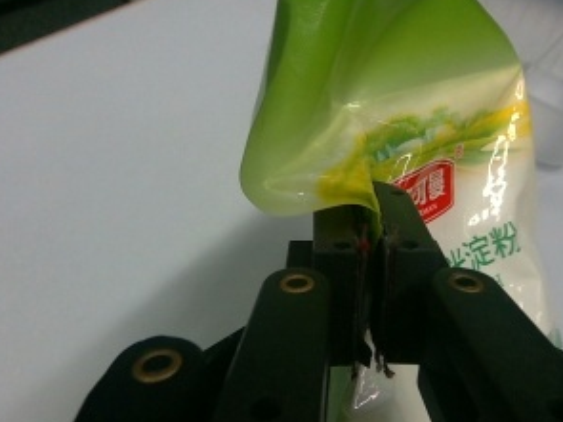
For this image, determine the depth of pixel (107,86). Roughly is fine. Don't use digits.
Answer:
thirty-four centimetres
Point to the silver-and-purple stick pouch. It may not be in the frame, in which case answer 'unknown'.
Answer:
unknown
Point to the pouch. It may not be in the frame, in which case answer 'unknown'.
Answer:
(430,155)
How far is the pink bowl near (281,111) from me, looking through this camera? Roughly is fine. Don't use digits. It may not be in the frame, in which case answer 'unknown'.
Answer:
unknown
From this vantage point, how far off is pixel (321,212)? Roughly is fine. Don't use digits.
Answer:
ten centimetres
